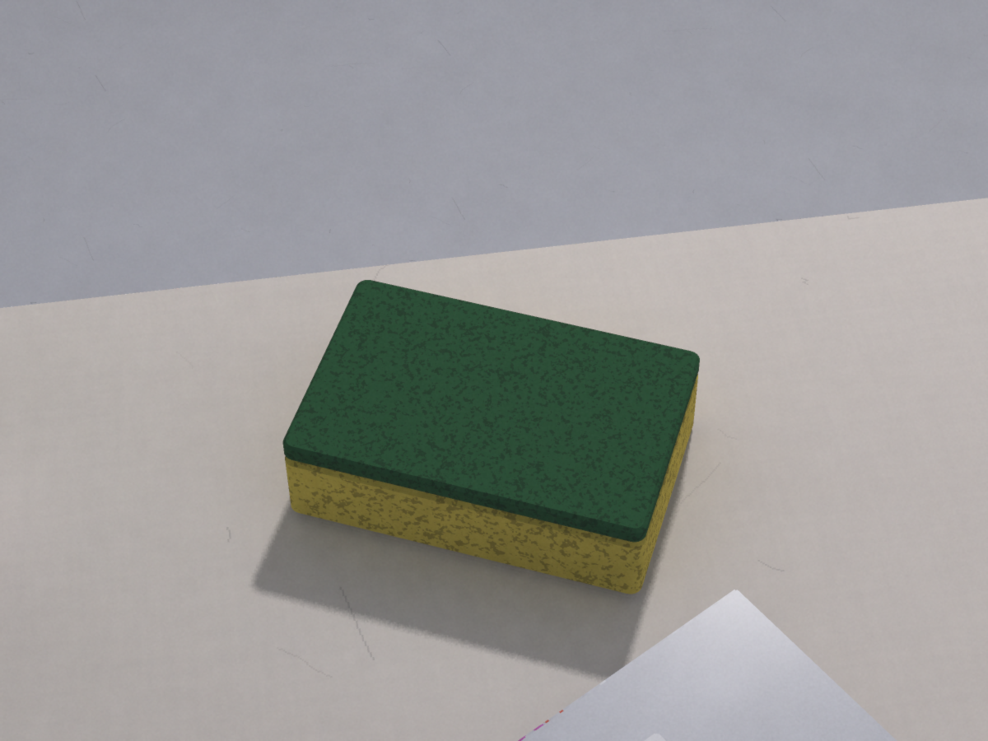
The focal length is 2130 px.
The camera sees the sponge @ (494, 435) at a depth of 0.596 m.
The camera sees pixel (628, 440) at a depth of 0.594 m.
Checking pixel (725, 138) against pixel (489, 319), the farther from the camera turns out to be pixel (725, 138).
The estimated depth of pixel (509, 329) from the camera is 0.621 m.
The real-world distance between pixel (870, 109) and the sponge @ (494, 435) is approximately 1.183 m.
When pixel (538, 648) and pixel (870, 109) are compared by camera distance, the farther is pixel (870, 109).
